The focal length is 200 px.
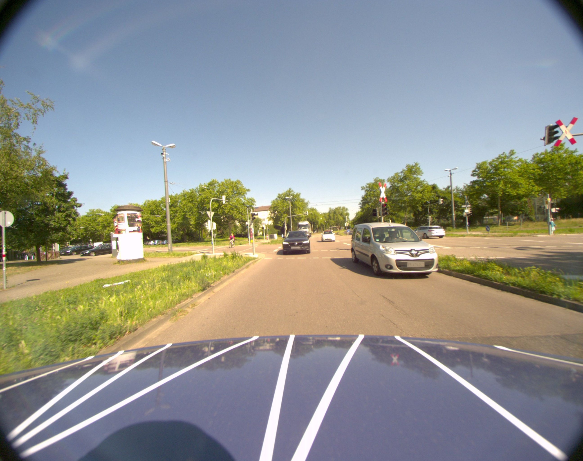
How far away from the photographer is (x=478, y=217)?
4777 cm

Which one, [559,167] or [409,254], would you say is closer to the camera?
[409,254]

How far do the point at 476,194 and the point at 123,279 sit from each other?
54470 mm

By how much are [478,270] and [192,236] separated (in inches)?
3199

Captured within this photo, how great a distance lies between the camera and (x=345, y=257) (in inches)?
472

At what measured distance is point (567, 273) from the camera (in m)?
6.26

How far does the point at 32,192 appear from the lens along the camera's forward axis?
1463 cm

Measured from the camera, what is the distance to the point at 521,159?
35.6 metres

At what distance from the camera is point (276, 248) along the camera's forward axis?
20.7 metres

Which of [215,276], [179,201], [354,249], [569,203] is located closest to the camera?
[215,276]

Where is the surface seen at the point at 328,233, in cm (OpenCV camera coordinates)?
(497, 4, 2813)

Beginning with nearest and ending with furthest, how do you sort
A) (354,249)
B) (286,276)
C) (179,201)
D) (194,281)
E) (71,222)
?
(194,281) < (286,276) < (354,249) < (71,222) < (179,201)

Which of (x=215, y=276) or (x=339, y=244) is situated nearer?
(x=215, y=276)

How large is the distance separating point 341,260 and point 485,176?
151 ft

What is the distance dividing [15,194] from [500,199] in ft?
202

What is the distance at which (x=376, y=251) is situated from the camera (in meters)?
7.26

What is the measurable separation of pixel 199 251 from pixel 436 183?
5132 cm

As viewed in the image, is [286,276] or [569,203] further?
[569,203]

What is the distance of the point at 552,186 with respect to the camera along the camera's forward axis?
115 ft

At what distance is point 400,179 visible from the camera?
46.0m

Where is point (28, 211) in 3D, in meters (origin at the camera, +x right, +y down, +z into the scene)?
(-21.22, -1.72, 16.46)

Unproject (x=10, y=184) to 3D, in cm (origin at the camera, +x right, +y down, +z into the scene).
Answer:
(-1848, -317, 1340)

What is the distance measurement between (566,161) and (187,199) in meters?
77.5
